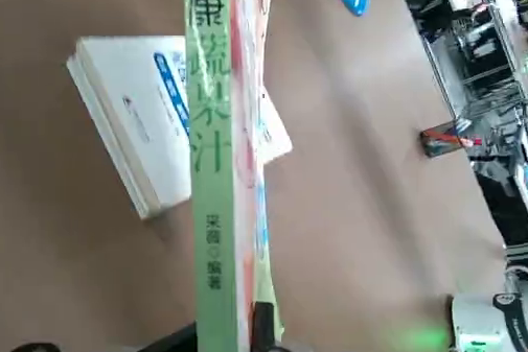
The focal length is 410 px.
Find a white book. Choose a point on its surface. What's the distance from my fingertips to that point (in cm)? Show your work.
Where the fingertips would meet: pixel (236, 323), depth ≈ 15.6 cm
White book: pixel (129, 78), depth ≈ 39.7 cm
Forward = object depth - fingertip depth = 39.7 - 15.6 = 24.1 cm
Right of the fingertips ≈ -11.8 cm
Down from the fingertips ≈ -16.2 cm
Straight-line distance = sqrt(forward^2 + right^2 + down^2) = sqrt(24.1^2 + (-11.8)^2 + (-16.2)^2) = 31.3 cm
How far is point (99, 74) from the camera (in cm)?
37.4
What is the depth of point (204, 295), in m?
0.098
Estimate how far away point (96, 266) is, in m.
0.367
